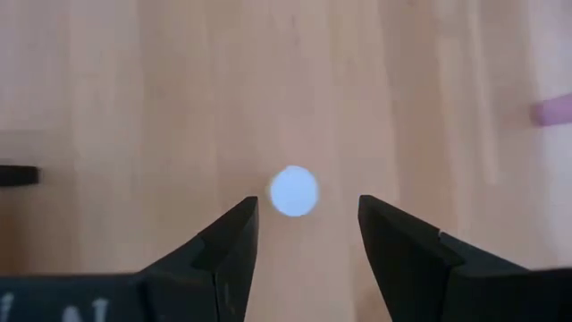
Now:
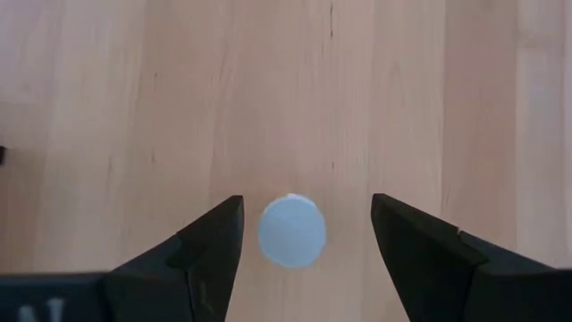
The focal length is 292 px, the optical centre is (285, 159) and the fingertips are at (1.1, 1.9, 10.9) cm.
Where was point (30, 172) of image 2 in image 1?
[64, 187]
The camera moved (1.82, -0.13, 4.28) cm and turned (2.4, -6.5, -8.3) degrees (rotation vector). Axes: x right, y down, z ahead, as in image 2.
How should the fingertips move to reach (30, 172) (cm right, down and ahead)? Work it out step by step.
In image 1: (64, 187)
Lens distortion: small
Without the rotation = (64, 187) rotated by (-2.4, 6.5, 8.3) degrees = (109, 169)
Disparity in x = 109 - 30 = 79 px
Pixels from centre = 109 - 285 = -176 px
Depth = (focal length · move right - pixels from centre · move ahead) / disparity = (292 · 1.82 - (-176) · 4.28) / 79 = (531.44 - (-753.28)) / 79 = 1284.72 / 79 = 16.3 cm
Right of the camera ≈ -14.5 cm
Down from the camera ≈ 0.7 cm
Offset = (right, down, depth) - fingertips = (-14.5, 0.7, 16.3) - (1.1, 1.9, 10.9) = (-15.6, -1.2, 5.4) cm
Is that point where the fingertips would close? no
